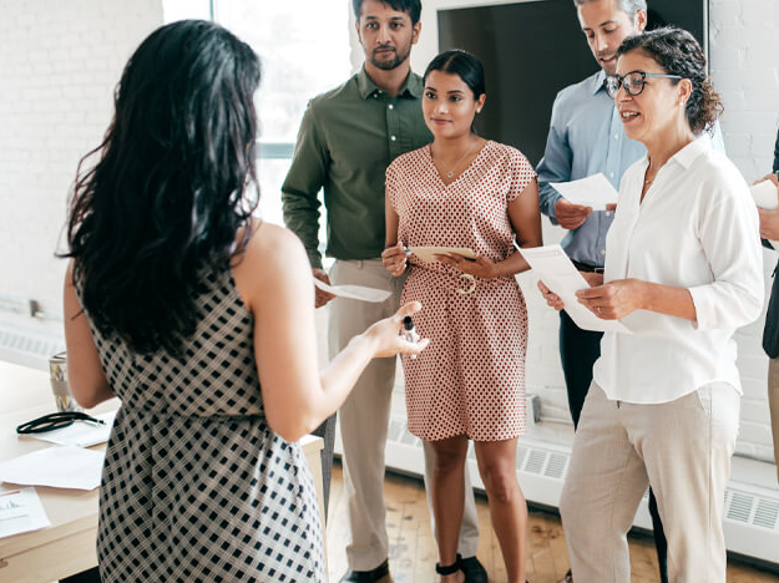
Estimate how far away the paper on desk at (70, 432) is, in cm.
208.0
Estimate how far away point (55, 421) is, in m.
2.15
